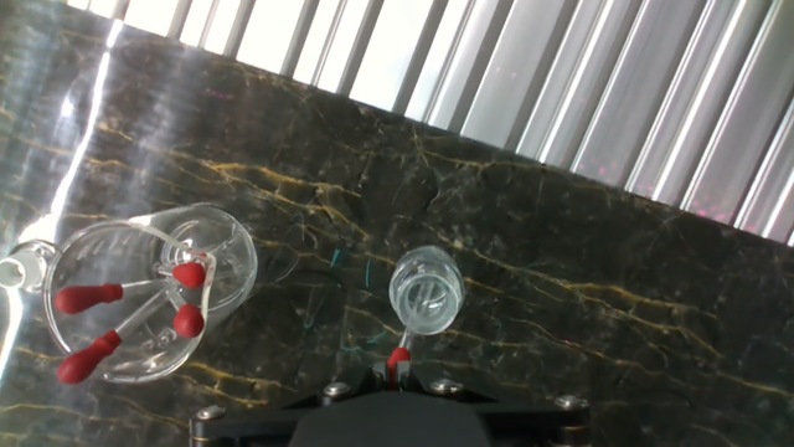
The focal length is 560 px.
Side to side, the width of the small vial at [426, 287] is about 4.4 cm.
